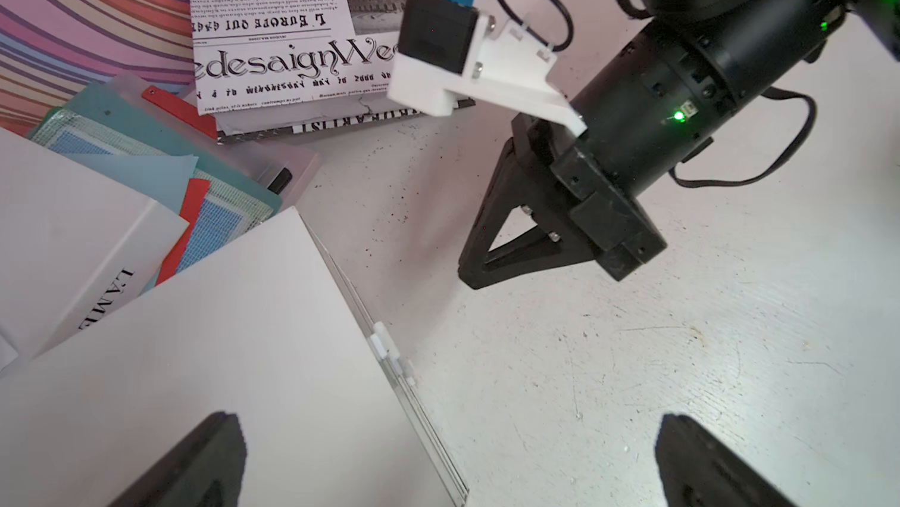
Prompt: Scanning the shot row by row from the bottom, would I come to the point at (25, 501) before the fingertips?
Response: yes

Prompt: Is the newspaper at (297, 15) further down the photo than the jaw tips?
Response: no

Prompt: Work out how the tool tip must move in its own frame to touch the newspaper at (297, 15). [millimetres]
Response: left 165 millimetres / up 71 millimetres / forward 363 millimetres

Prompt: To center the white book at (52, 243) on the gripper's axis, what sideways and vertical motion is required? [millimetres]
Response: left 284 millimetres / down 54 millimetres

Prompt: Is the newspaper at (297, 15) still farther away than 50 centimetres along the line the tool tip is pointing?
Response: no

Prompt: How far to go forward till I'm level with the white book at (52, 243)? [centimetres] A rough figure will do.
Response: approximately 17 centimetres

